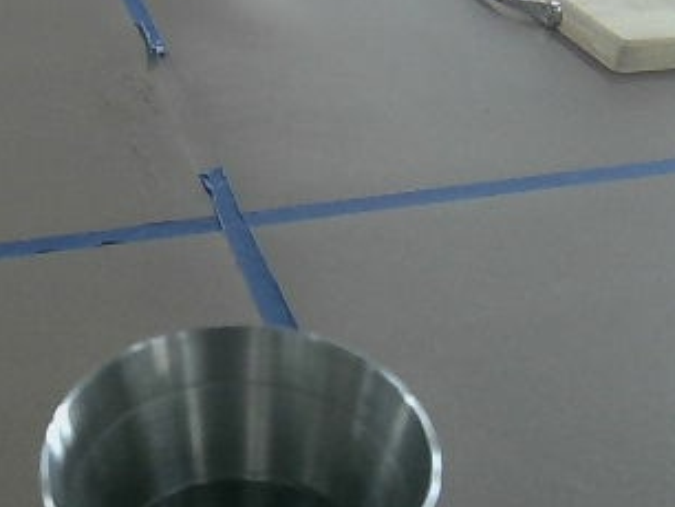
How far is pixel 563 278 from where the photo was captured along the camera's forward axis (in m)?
0.367

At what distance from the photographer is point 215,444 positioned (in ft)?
0.467

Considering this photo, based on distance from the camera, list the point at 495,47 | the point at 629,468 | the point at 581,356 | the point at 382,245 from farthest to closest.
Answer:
the point at 495,47 > the point at 382,245 > the point at 581,356 > the point at 629,468

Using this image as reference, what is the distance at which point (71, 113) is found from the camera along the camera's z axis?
45.7 centimetres

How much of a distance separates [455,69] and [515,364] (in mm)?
228

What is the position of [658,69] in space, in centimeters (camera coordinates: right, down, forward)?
(15.5, -8.9, 52.1)

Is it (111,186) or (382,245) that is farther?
(111,186)

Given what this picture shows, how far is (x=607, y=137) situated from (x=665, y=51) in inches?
3.30

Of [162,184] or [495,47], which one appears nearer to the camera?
[162,184]

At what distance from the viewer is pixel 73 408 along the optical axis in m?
0.127

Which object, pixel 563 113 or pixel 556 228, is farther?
pixel 563 113

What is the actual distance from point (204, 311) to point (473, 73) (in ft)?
0.757

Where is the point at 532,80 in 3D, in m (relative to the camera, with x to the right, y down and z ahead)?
(0.093, -0.083, 0.510)

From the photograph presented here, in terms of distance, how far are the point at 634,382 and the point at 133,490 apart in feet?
0.718

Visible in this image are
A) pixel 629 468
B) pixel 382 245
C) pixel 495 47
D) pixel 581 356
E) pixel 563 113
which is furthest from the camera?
pixel 495 47

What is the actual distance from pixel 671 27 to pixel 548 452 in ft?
1.007

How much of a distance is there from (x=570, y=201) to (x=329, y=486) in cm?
29.2

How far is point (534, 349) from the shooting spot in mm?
333

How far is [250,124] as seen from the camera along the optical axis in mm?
455

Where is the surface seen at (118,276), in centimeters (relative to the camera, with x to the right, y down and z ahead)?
(-7.6, 0.8, 35.3)

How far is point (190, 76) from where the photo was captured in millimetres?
495

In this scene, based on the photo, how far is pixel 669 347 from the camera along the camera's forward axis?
33.8 cm

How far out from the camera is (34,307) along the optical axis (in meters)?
0.335
